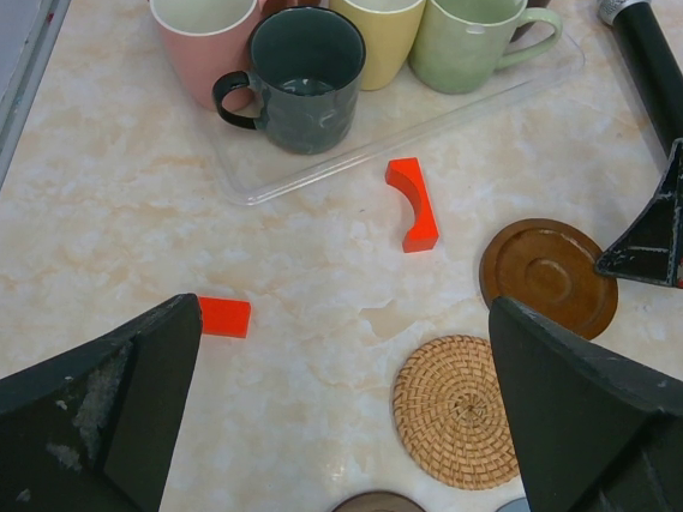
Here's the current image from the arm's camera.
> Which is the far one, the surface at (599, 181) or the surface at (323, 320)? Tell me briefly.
The more distant is the surface at (599, 181).
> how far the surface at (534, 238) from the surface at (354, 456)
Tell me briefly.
Close to 226 millimetres.
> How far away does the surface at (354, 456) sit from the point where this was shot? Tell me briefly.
Looks like 362 millimetres.
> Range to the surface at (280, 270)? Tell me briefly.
About 414 millimetres.
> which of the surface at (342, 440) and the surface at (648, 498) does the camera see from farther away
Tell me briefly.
I'd go with the surface at (342, 440).
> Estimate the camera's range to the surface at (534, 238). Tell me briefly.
About 430 millimetres.
